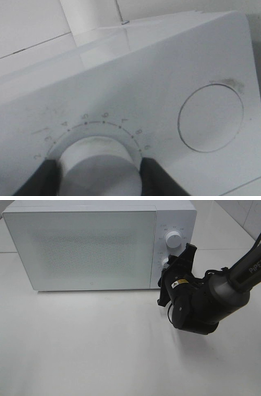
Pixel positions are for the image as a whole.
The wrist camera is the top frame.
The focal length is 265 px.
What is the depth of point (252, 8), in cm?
14.3
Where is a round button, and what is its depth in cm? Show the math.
Location: (210, 117)
Edges: (185, 144), (236, 93)
Span in pixels = √((236 − 185)² + (144 − 93)²) = 72 px
True span ≈ 3.5 cm
Distance = focal length × true span ÷ span in pixels = 265 × 3.5 ÷ 72 = 12.9 cm
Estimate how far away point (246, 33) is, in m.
0.125
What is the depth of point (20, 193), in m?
0.088
